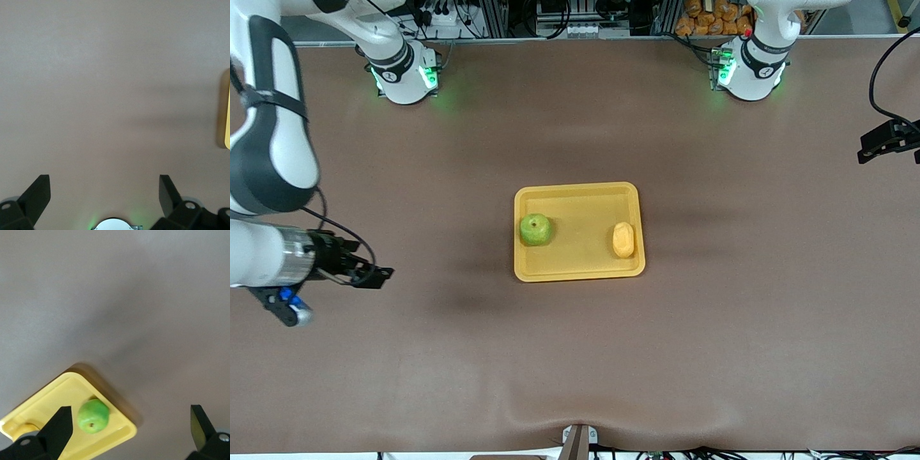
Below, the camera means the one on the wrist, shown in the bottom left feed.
Question: In the wrist image, what vertical offset does the apple at [93, 416] have from the end effector's pointing axis?
Answer: Down: 0.175 metres

Question: Relative to the gripper, how far over to the left or right is the apple at [93, 416]?
Answer: Left: 0.111 metres

Question: What's the remaining forward stroke to the apple at [93, 416]?
Answer: ~0.311 metres

